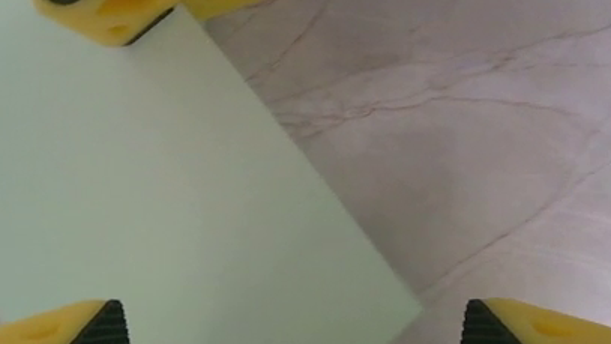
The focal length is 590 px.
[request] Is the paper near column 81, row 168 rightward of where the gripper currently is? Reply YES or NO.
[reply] NO.
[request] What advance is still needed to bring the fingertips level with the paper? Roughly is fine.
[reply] 55 mm.
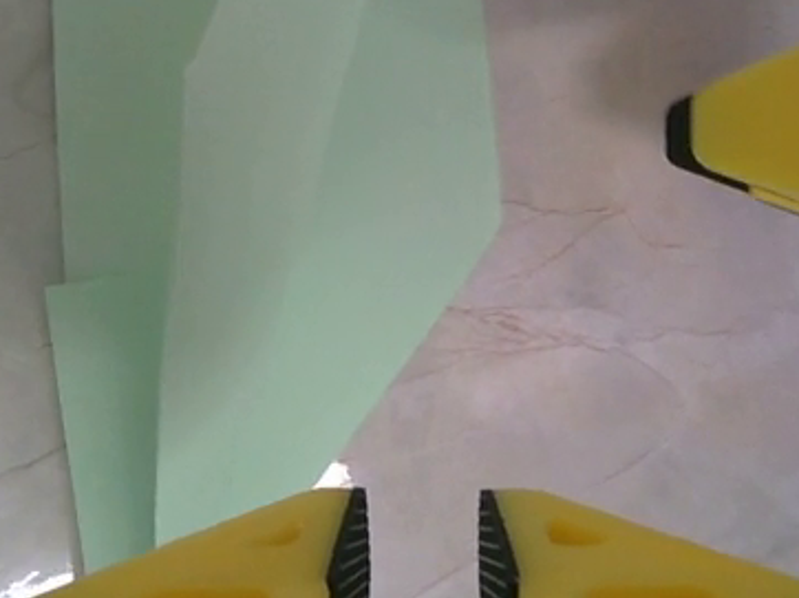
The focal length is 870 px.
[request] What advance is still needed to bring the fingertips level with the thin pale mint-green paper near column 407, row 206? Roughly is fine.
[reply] 103 mm.
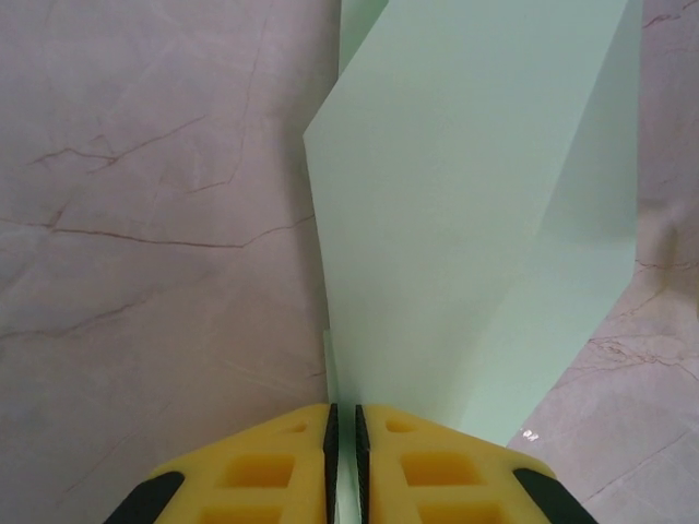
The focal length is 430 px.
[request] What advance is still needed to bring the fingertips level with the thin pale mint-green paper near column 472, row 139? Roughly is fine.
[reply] 33 mm.
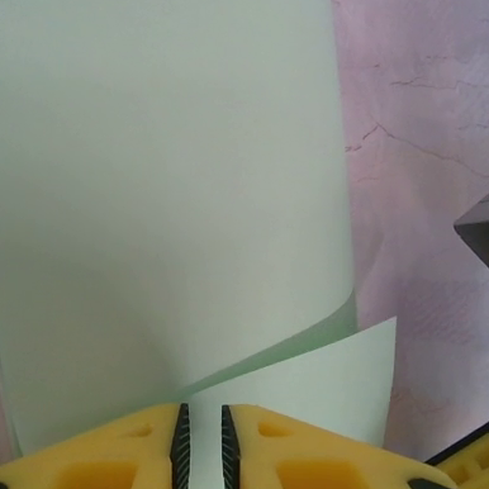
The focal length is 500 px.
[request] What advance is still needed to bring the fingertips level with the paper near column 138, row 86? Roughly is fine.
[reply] 27 mm.
